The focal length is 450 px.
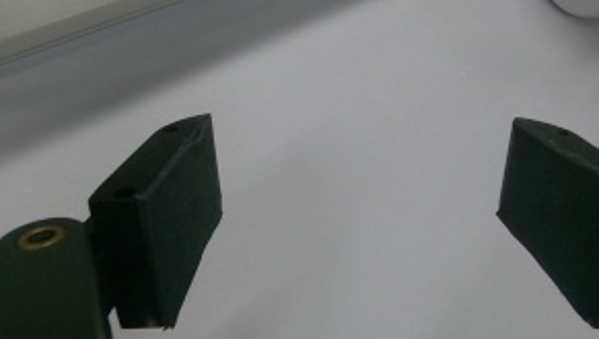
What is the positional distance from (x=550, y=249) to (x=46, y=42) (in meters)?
0.208

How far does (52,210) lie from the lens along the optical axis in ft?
0.561

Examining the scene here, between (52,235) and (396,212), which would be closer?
(52,235)

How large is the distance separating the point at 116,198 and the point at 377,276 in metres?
0.131

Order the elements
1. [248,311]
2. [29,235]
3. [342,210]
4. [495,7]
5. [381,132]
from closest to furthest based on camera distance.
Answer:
[29,235]
[248,311]
[342,210]
[381,132]
[495,7]

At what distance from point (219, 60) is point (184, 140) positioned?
5.45 inches

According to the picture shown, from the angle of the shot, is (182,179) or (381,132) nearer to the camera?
(182,179)

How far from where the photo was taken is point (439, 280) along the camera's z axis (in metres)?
0.188

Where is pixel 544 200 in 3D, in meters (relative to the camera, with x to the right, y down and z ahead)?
(0.050, 0.006, 0.088)

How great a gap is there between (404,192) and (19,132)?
16.4cm

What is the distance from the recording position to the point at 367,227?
0.194 metres

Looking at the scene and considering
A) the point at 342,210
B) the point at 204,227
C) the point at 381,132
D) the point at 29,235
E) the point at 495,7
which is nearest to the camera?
the point at 29,235

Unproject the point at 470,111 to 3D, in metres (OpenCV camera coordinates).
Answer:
(0.096, -0.032, 0.242)

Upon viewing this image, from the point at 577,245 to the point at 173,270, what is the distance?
0.247ft

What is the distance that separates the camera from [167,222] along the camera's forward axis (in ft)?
0.276

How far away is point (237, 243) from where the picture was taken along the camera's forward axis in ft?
0.587

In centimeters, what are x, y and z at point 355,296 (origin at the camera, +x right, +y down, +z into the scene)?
(2.2, 5.1, 17.7)

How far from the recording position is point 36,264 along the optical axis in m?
0.071

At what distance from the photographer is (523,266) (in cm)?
20.0

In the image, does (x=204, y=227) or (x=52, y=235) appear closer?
(x=52, y=235)

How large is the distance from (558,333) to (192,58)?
210 millimetres

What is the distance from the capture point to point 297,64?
233mm

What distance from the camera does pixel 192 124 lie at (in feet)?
0.339
